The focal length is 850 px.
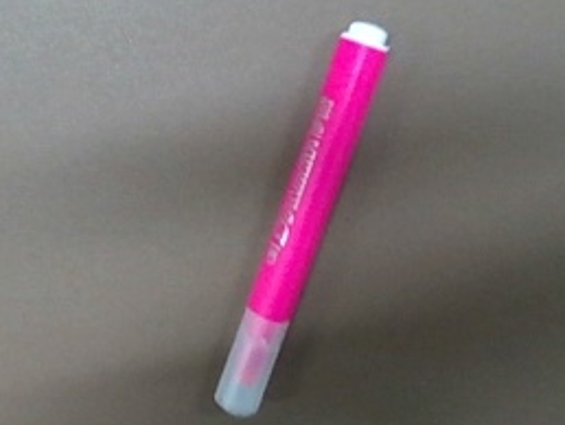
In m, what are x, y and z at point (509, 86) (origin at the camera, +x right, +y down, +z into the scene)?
(0.071, -0.039, 0.273)

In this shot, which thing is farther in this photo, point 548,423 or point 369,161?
point 548,423

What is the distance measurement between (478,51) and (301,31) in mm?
56

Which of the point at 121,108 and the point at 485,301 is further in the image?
the point at 485,301

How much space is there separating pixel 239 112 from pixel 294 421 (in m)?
0.108

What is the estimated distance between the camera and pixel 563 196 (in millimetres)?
282

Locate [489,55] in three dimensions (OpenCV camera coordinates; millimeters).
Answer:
(64, -48, 271)

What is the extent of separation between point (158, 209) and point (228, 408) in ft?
0.234

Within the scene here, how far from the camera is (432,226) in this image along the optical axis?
0.281 metres

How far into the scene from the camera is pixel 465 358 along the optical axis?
291mm

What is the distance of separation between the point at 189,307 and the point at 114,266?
28mm

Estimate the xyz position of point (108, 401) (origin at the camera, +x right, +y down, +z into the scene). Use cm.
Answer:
(-6.0, 6.5, 28.6)

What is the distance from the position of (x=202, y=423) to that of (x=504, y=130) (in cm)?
14.0

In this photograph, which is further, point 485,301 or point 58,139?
point 485,301

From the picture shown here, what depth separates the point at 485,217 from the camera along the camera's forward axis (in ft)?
0.924

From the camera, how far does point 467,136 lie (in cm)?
27.6

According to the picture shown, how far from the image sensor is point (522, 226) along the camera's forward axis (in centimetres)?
28.3

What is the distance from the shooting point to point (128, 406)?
0.943 feet

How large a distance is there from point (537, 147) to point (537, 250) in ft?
0.112

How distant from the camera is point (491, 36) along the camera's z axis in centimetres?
26.9

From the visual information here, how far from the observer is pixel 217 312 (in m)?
0.283
